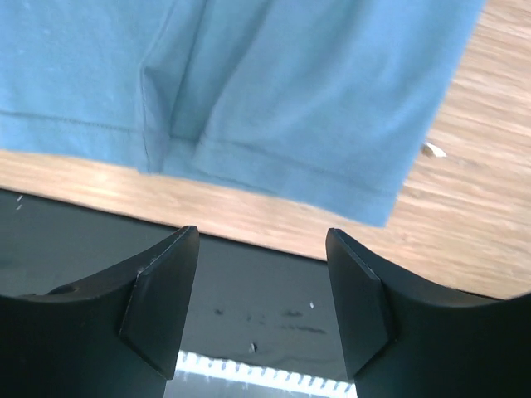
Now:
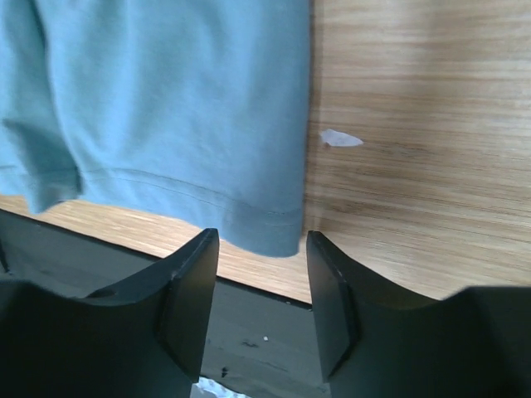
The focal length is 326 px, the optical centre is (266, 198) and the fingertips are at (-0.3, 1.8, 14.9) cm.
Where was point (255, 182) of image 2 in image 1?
[375, 169]
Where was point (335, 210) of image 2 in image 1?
[411, 196]
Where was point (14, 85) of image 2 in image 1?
[175, 39]
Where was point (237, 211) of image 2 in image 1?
[349, 188]
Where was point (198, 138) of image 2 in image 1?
[337, 132]
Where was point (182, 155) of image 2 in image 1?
[313, 142]
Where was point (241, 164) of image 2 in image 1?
[366, 156]
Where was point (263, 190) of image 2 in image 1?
[377, 176]
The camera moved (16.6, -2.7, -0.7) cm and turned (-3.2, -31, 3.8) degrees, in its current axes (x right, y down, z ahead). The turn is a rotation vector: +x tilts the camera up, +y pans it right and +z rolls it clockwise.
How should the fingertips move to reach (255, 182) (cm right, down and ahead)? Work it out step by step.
In image 1: (375, 169)
Lens distortion: small
With the camera's turn undone = (375, 169) rotated by (3.2, 31, -3.8) degrees = (645, 114)
Parallax in x = 645 - 255 = 390 px
Pixels from centre = 645 - 266 = 379 px
Depth = (focal length * move right - pixels from centre * move ahead) / parallax = (326 * 16.6 - 379 * (-0.7)) / 390 = (5411.6 - (-265.3)) / 390 = 5676.9 / 390 = 14.6 cm
Right of the camera = (x - centre x) * depth / focal length = (255 - 266) * 14.6 / 326 = -0.5 cm
Down from the camera = (y - centre y) * depth / focal length = (182 - 198) * 14.6 / 326 = -0.7 cm
From the fingertips = (right, down, depth) - fingertips = (-0.5, -0.7, 14.6) - (-0.3, 1.8, 14.9) = (-0.2, -2.5, -0.3) cm
Between the fingers? no
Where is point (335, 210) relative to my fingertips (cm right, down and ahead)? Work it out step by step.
In image 1: (411, 196)
Lens distortion: small
With the camera's turn undone = (411, 196) rotated by (3.2, 31, -3.8) degrees = (731, 147)
Parallax in x = 731 - 335 = 396 px
Pixels from centre = 731 - 266 = 465 px
Depth = (focal length * move right - pixels from centre * move ahead) / parallax = (326 * 16.6 - 465 * (-0.7)) / 396 = (5411.6 - (-325.5)) / 396 = 5737.1 / 396 = 14.5 cm
Right of the camera = (x - centre x) * depth / focal length = (335 - 266) * 14.5 / 326 = 3.1 cm
Down from the camera = (y - centre y) * depth / focal length = (210 - 198) * 14.5 / 326 = 0.5 cm
From the fingertips = (right, down, depth) - fingertips = (3.1, 0.5, 14.5) - (-0.3, 1.8, 14.9) = (3.4, -1.3, -0.4) cm
Between the fingers? maybe
